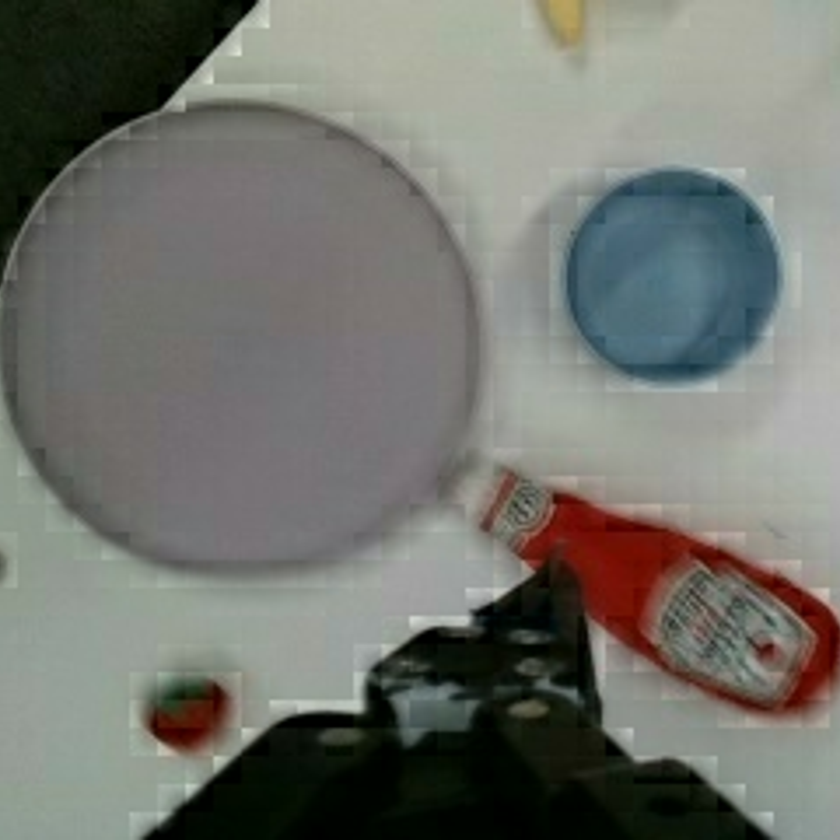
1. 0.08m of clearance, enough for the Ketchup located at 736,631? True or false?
true
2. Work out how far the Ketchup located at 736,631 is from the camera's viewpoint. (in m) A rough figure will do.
roughly 0.52m
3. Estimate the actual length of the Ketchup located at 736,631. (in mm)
roughly 208mm
